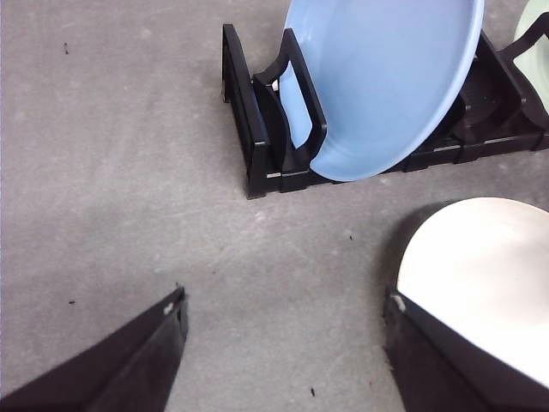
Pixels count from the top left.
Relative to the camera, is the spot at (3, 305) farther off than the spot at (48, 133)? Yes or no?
No
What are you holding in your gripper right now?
Nothing
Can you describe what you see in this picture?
A light blue plate and part of a pale green one sit in a black dish rack on a grey surface, with a cream-coloured plate lying nearby and two dark gripper fingers at the bottom.
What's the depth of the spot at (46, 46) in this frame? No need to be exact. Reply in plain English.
That's 39 cm.
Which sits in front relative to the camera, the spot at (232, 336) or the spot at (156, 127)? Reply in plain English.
The spot at (232, 336) is closest.
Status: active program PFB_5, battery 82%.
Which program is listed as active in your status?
PFB_5
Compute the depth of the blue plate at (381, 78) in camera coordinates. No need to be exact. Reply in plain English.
It's 30 cm away.
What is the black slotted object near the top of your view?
A dish rack
